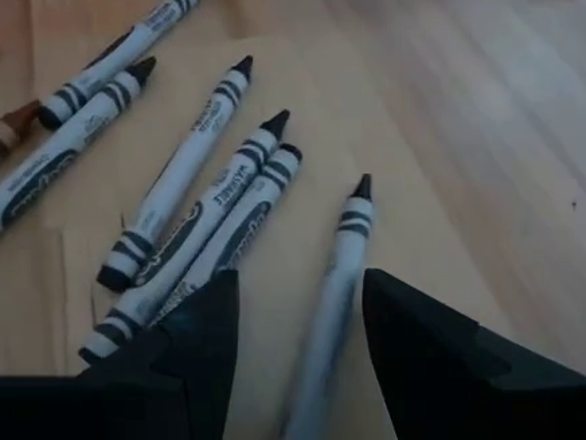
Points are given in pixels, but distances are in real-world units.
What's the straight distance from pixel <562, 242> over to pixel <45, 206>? roughly 0.148 m
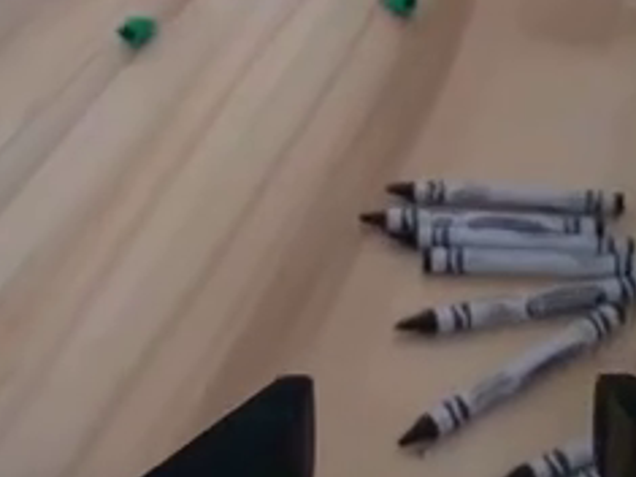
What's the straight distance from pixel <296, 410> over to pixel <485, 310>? roughly 0.218 m
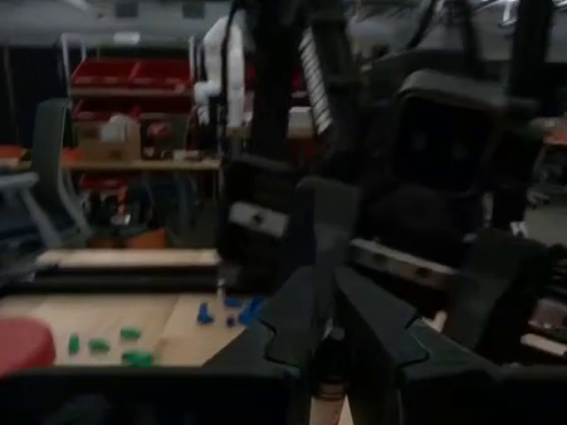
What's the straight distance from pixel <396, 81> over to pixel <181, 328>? roughly 0.392 m
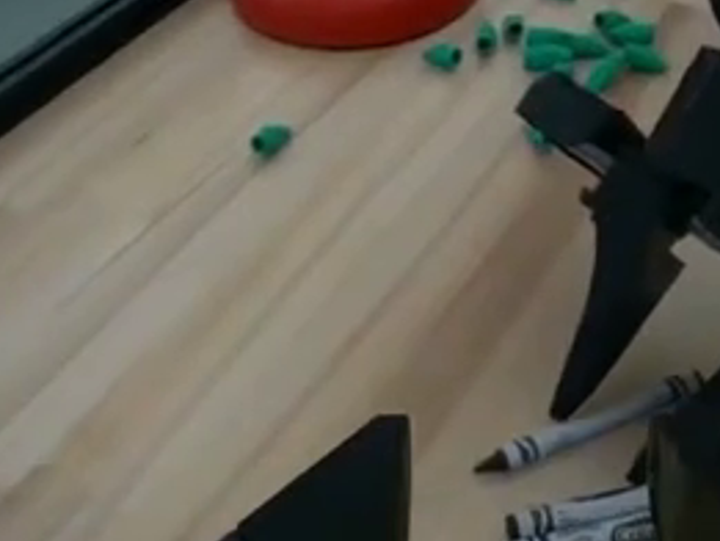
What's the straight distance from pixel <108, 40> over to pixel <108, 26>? roughly 0.007 m
